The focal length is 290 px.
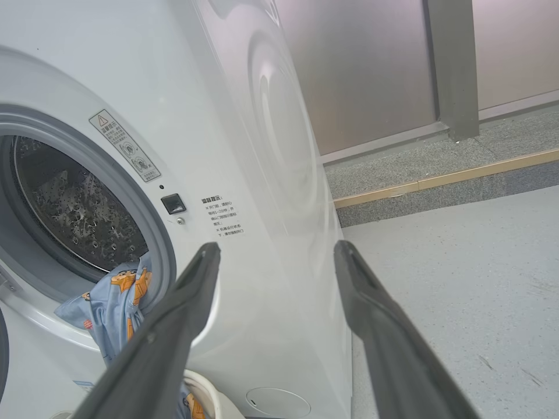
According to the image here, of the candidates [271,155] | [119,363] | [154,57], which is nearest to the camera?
[119,363]

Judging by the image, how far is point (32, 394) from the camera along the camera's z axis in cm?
55.5

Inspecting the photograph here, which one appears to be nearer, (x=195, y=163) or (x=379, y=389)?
(x=379, y=389)

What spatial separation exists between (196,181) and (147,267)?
0.678 ft

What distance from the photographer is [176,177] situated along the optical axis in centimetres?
29.3

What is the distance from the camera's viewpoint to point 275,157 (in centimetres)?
38.1

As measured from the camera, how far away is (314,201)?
1.831ft

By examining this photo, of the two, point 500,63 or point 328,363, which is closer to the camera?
point 328,363

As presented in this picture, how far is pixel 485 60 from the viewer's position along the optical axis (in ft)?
3.281

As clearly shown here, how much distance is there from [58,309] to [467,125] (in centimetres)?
128.4

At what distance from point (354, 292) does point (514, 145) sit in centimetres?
110.7

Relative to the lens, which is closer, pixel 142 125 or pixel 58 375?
pixel 142 125

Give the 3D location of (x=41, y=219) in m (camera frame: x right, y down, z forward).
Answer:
(-0.427, 0.018, 0.501)

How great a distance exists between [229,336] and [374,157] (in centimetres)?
98.7

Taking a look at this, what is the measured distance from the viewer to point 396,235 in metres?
0.917

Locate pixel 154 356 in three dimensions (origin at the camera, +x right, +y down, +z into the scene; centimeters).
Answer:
(-2.9, 3.4, 6.6)

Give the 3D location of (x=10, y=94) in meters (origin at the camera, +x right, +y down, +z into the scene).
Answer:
(-0.296, -0.126, 0.301)

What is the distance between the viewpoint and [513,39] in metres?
0.956

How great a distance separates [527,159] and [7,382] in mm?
1361

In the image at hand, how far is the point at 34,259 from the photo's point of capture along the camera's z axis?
0.478 metres

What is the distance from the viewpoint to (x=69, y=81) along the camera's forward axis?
274 millimetres

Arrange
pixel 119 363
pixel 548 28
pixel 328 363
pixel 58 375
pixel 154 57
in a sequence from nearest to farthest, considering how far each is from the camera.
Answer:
pixel 119 363
pixel 154 57
pixel 328 363
pixel 58 375
pixel 548 28

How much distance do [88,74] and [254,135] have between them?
165 mm
